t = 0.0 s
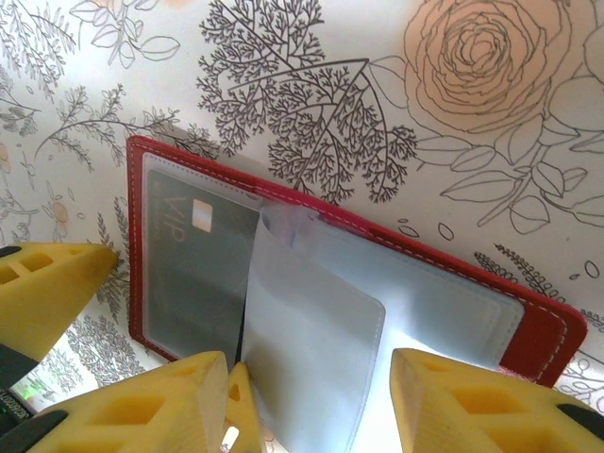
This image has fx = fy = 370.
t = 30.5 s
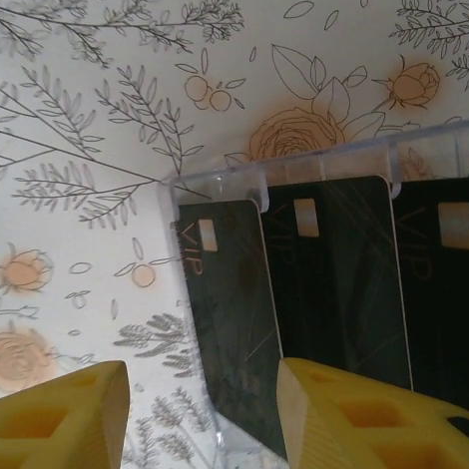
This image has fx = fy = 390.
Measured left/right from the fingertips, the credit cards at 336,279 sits 3.6cm to the right.
